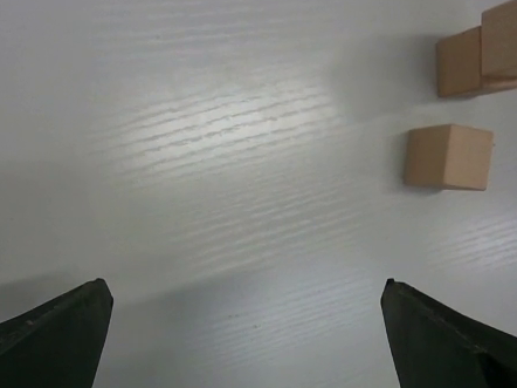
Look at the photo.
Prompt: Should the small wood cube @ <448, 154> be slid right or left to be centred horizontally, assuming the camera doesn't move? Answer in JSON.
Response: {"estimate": "left"}

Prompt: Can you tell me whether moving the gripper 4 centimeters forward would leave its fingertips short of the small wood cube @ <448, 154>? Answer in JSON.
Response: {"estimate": true}

